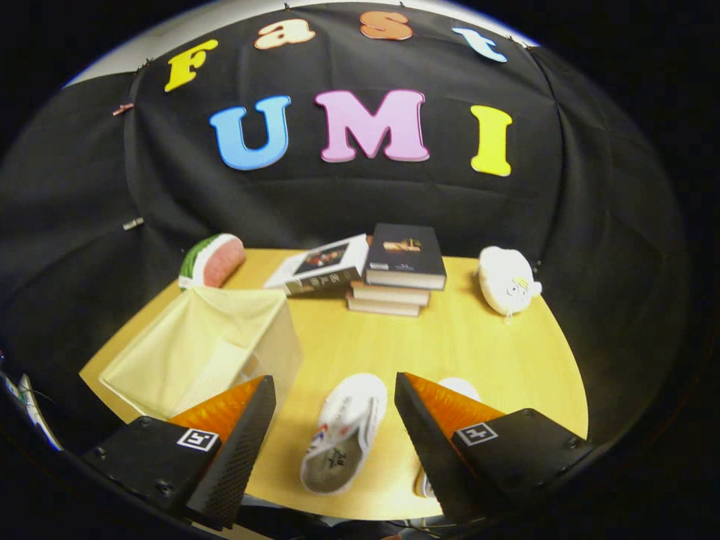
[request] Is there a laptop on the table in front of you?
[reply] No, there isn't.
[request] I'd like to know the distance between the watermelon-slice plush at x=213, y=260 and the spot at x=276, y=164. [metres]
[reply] 0.432
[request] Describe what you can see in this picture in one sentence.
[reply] My two gripper fingers reach over a wooden table holding white shoes, a pale yellow box, some books and two soft-looking toys, with colourful letters on a dark cloth behind it.
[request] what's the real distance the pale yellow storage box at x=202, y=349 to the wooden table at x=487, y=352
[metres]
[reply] 0.553
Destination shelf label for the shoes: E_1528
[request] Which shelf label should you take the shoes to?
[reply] E_1528
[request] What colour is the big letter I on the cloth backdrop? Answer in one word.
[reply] Yellow
